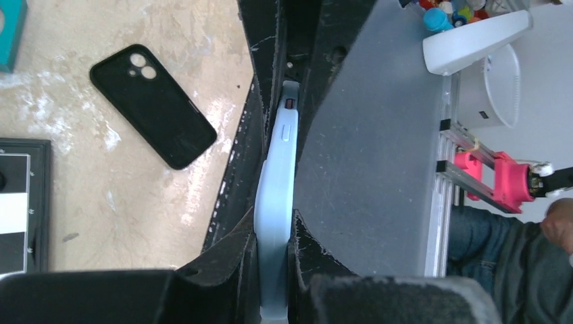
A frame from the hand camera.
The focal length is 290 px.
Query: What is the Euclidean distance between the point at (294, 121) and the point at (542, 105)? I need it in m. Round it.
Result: 2.25 m
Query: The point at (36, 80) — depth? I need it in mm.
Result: 295 mm
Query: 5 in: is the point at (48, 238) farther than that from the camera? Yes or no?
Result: yes
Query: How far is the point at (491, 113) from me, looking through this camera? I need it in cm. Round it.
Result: 93 cm
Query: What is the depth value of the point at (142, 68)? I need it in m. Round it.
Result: 0.35 m
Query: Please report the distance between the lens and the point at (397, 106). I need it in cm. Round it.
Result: 64 cm
